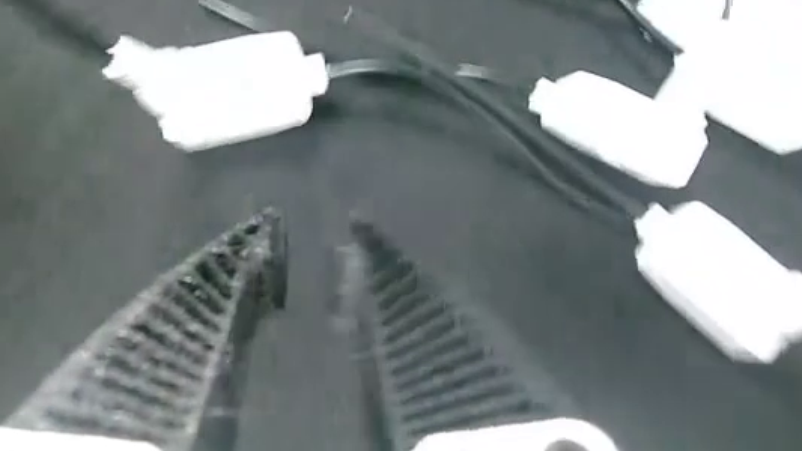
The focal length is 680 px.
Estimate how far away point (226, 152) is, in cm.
24.7
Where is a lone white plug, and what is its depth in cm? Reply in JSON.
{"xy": [221, 87], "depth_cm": 23.4}
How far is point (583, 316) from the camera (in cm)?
23.8
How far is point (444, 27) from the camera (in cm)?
26.0
